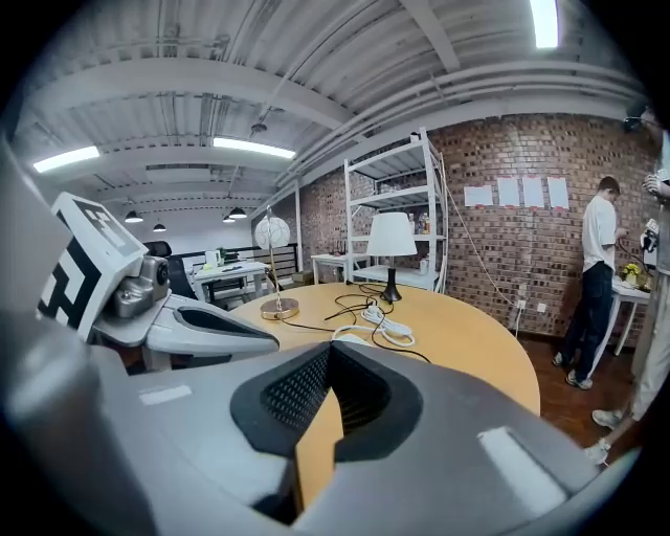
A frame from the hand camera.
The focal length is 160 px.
(1) point (332, 211) vs point (441, 148), which is further away
Solution: Point (332, 211)
(2) Give the depth of point (424, 263) relative to the camera.
Solution: 1.46m
(3) Not the pixel distance, the real one: how far is point (441, 148) from point (211, 229)?
Solution: 6.84m
(4) Could you estimate how much farther point (211, 229) is from the camera than point (221, 258)?
Solution: 2.91m
